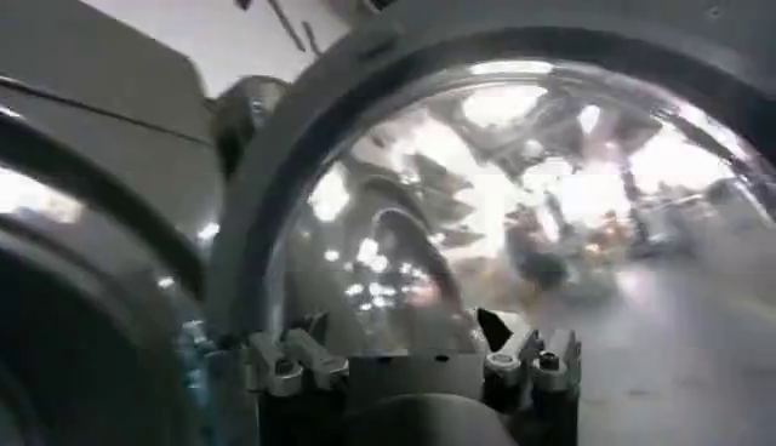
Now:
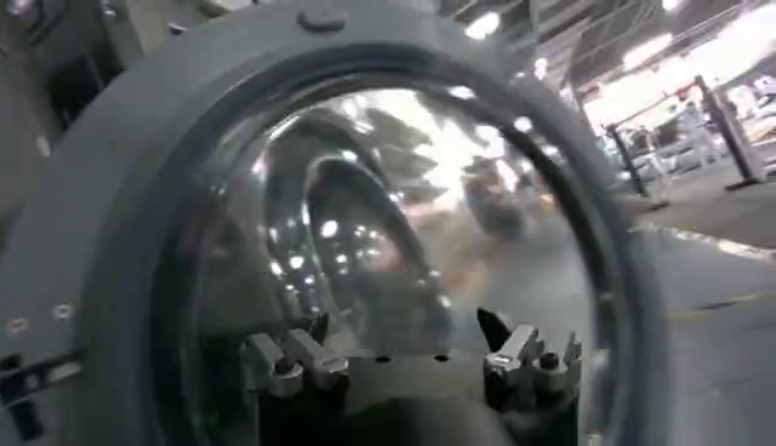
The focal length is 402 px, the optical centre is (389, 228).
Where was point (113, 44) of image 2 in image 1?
[251, 130]
